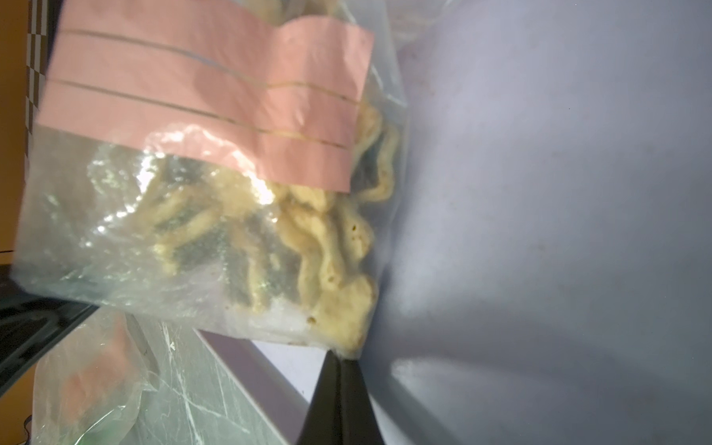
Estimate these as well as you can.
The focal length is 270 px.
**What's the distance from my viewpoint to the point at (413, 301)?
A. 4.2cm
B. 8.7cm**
B

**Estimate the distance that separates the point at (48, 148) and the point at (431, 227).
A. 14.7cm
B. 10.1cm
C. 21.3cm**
B

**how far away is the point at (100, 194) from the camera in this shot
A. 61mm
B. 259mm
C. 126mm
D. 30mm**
A

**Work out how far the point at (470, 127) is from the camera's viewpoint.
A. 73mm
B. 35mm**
A

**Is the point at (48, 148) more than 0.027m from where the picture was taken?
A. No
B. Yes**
B

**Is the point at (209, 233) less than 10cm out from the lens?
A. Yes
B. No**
A

